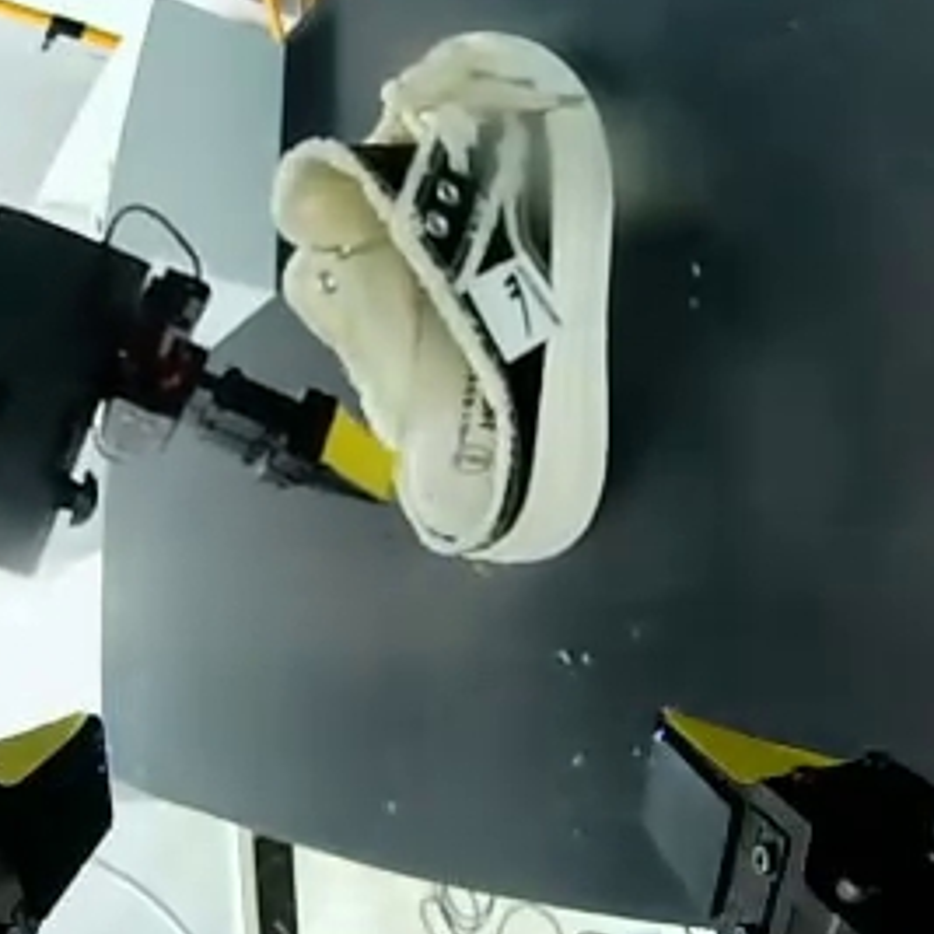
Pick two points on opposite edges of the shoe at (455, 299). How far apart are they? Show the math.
True span ≈ 13.4 cm
Edge pixels: (288, 299), (606, 299)
Apparent span = 606 - 288 = 318 px
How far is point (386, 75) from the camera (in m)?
0.47
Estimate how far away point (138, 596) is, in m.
0.68
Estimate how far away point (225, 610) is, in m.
0.53
